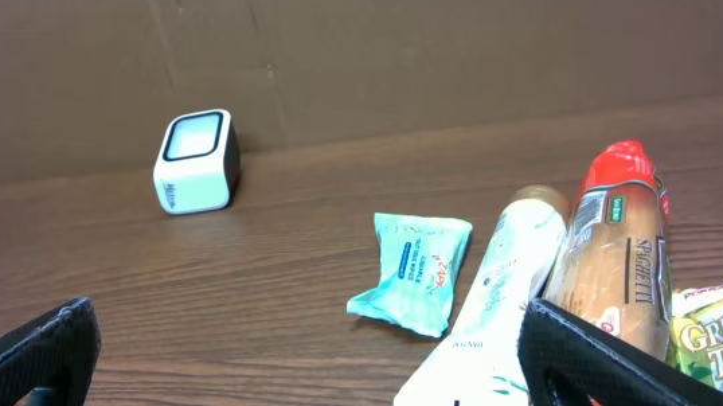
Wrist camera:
Which direction and how far sideways to align the fingertips with the green packet at column 706, row 307 (m)?

Right 0.213 metres.

does the teal snack packet at column 422, row 242 fall within 0.4 metres of gripper tips
Yes or no?

Yes.

fingertips to the green packet at column 706, row 307, forward component along the tool axis only (m)?

Roughly 0.108 metres.

